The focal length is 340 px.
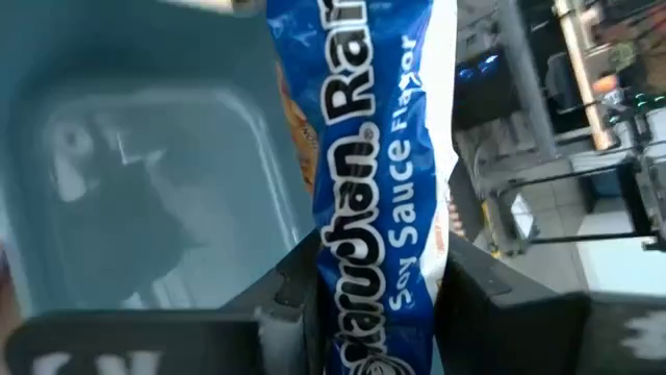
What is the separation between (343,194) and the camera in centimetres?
6.2

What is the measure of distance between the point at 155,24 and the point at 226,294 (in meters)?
0.160

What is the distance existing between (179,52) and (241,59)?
1.52 inches

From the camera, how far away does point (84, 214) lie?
0.176m

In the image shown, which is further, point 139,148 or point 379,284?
point 139,148

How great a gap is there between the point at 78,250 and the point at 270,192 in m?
0.123

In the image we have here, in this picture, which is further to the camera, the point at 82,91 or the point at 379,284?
the point at 82,91

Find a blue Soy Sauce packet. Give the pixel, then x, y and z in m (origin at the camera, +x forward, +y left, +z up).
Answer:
(364, 125), at (0.059, -0.005, 0.011)

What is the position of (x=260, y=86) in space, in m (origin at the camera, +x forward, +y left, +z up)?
(0.244, 0.053, 0.074)

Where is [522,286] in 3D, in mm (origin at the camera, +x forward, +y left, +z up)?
(64, -36, -19)

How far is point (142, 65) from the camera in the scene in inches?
7.41

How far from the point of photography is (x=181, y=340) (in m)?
0.036

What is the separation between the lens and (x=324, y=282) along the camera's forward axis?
0.070 meters

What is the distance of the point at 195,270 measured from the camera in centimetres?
20.9

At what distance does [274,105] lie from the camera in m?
0.256

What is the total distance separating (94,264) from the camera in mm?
175

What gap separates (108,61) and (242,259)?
0.140m
